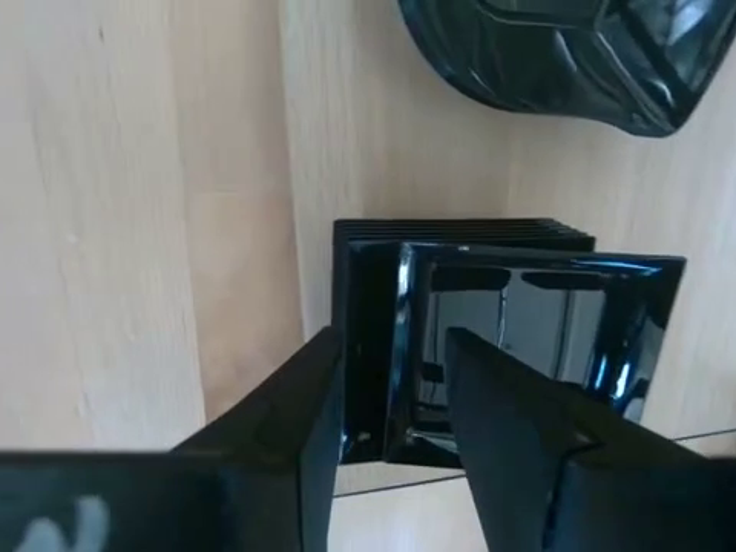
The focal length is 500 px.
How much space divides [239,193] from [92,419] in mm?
118

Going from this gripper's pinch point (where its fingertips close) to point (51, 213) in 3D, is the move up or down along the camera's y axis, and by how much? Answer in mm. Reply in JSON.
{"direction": "up", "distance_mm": 41}

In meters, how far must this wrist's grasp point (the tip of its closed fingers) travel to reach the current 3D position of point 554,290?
0.043

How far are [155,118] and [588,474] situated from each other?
17.3cm

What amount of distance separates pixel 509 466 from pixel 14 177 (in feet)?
0.611

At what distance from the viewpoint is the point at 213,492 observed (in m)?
0.034

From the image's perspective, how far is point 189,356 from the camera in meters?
0.205

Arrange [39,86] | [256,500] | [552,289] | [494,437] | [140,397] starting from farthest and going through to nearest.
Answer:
1. [140,397]
2. [39,86]
3. [552,289]
4. [494,437]
5. [256,500]

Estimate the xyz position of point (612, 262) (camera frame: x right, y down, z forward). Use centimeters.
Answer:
(5.7, -0.3, 11.9)

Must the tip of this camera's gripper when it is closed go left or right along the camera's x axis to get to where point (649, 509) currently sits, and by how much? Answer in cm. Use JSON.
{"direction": "right", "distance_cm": 2.2}

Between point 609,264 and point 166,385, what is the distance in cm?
17.5

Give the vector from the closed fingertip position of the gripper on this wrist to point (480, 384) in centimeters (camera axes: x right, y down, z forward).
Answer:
(1.4, 0.0, -2.5)

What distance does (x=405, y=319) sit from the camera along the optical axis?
0.122 metres

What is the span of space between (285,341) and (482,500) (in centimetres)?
13.7

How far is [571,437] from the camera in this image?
0.064 metres

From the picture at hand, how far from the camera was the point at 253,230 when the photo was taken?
0.193 m

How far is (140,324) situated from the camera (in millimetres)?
197

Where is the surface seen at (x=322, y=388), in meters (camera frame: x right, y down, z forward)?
(-0.007, 0.017, 0.077)

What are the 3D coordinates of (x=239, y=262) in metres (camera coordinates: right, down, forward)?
(-0.051, -0.005, 0.196)

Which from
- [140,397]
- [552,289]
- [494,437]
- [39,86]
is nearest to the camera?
[494,437]

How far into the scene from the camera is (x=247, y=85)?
0.575ft

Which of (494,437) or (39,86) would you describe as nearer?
(494,437)

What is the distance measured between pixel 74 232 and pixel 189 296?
4.9 centimetres

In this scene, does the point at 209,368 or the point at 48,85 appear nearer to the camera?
the point at 48,85

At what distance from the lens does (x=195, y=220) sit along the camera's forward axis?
188mm

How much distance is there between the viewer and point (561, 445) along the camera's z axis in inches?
2.45
